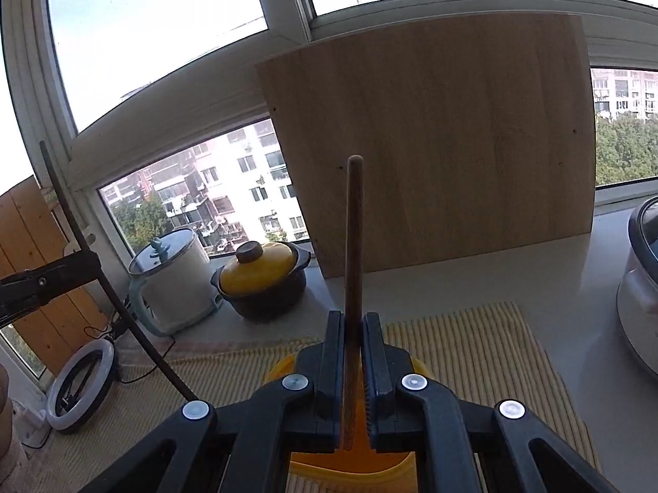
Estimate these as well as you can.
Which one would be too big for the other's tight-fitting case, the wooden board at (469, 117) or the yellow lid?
the wooden board
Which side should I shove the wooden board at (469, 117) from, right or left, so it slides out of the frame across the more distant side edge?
right
